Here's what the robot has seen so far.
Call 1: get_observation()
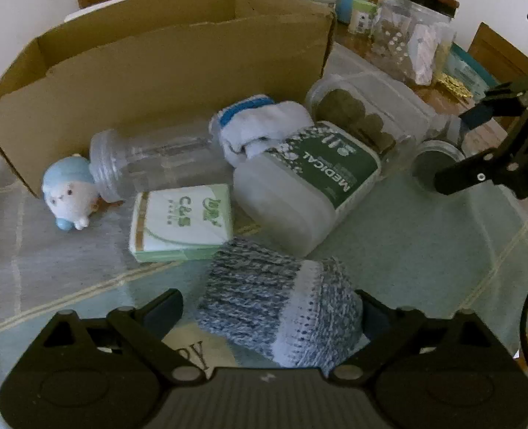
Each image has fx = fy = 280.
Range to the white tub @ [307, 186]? approx. 15.1 centimetres
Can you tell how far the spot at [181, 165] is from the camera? approx. 17.8 centimetres
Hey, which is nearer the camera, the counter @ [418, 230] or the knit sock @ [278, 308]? the knit sock
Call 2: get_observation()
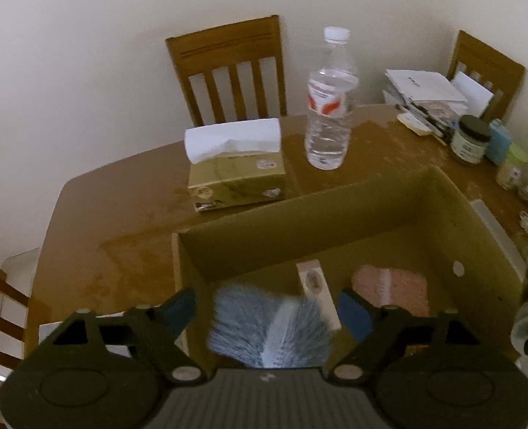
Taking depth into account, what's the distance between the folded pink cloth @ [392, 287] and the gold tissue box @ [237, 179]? approx. 23.0 centimetres
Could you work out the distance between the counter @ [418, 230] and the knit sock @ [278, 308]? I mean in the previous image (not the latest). approx. 13.6 centimetres
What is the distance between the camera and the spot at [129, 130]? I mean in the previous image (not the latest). approx. 18.6 centimetres
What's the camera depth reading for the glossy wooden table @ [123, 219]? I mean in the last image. approx. 40.7 centimetres
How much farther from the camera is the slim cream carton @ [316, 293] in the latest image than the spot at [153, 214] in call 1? 9.3 centimetres
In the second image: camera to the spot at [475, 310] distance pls approx. 23.0 centimetres
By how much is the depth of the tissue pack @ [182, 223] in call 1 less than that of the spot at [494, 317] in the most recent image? 4.0 centimetres
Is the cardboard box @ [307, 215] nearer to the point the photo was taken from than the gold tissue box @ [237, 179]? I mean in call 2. yes
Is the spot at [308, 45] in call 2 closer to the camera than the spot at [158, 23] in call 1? no
